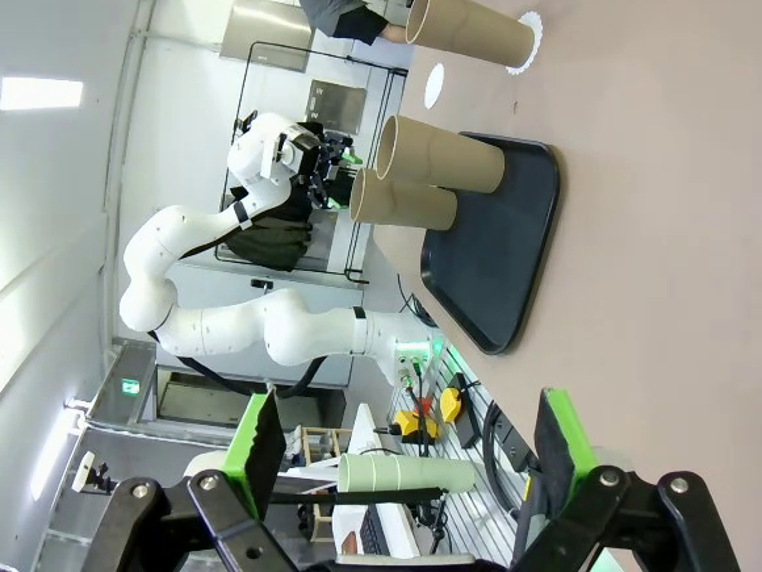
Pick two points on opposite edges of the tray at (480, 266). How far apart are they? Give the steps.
Actual size ≈ 26.4 cm
Opposite edges: (461, 325), (517, 140)
Apparent size = √((517 − 461)² + (325 − 140)²) = 193 px
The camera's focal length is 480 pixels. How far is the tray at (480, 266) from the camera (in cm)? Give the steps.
Distance from the camera = focal length × actual size / apparent size = 480 × 26.4 / 193 = 65.7 cm
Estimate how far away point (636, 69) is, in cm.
38.8
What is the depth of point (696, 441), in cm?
28.4
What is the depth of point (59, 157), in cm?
254.4
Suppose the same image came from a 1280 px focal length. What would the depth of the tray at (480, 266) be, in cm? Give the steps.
Distance from the camera = focal length × actual size / apparent size = 1280 × 26.4 / 193 = 175.1 cm
